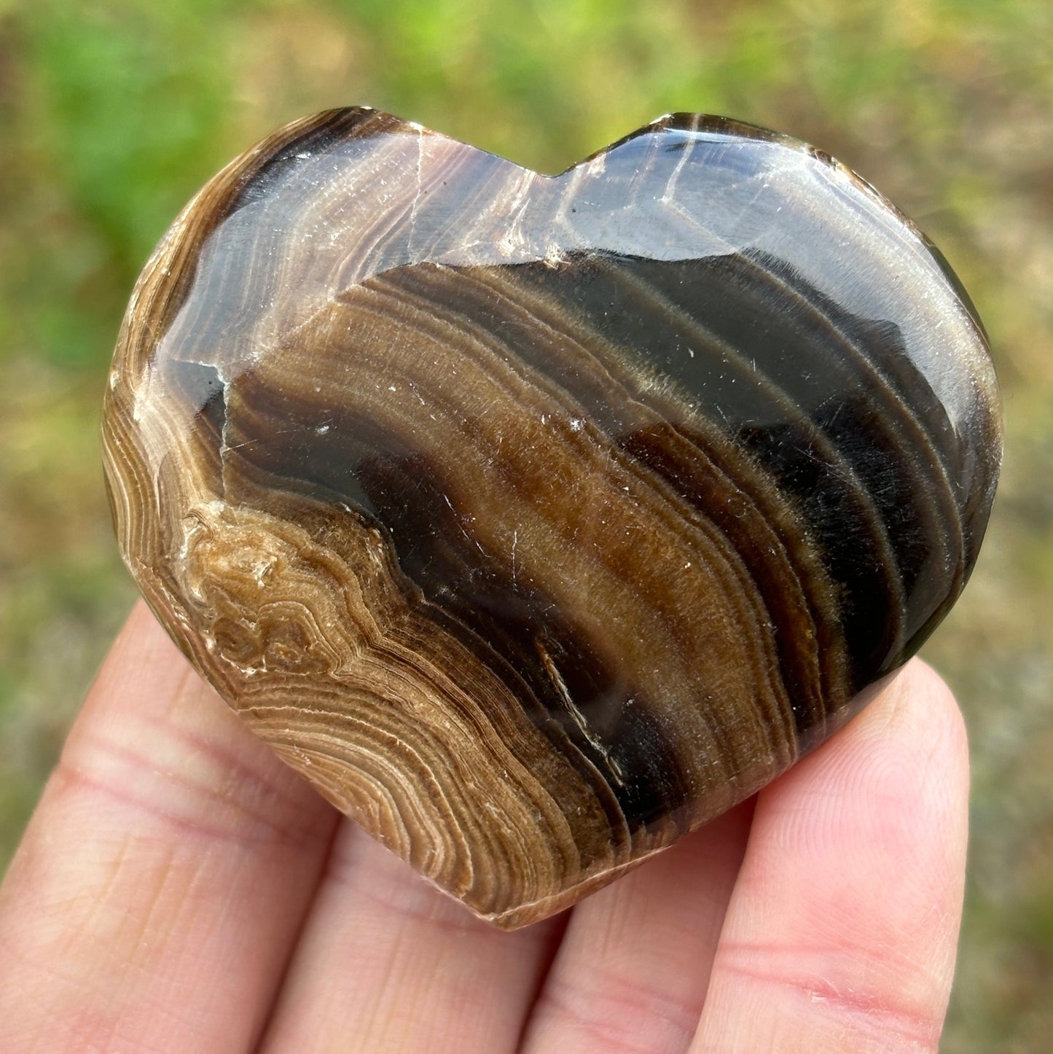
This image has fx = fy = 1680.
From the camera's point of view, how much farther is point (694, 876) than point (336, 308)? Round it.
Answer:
1 inch
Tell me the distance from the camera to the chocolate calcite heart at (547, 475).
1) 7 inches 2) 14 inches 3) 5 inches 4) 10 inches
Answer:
3) 5 inches
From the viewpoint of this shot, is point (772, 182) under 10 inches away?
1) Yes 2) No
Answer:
1) Yes
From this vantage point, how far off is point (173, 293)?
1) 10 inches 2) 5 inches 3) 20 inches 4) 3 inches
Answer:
2) 5 inches
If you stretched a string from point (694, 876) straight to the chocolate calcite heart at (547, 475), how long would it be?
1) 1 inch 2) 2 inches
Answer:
2) 2 inches
